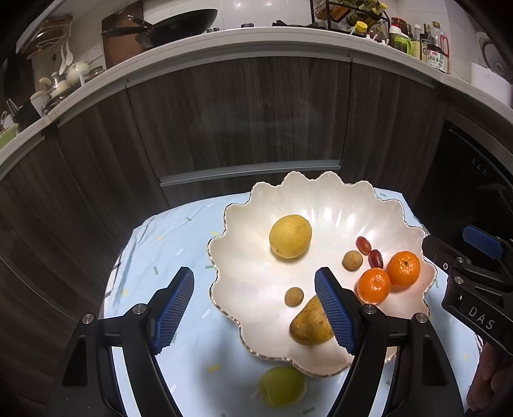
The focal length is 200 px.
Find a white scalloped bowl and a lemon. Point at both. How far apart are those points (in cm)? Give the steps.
White scalloped bowl: at (250, 285), depth ≈ 23.6 cm
Lemon: at (291, 233), depth ≈ 23.8 cm
Offset in the image plane ≈ 8.2 cm
Depth offset = 23.8 − 23.6 = 0.2 cm
Straight-line distance = √(offset in the image plane² + depth offset²) = √(8.2² + 0.2²) = 8.2 cm
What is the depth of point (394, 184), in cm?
62.2
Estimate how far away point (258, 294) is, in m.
0.232
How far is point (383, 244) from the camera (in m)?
0.250
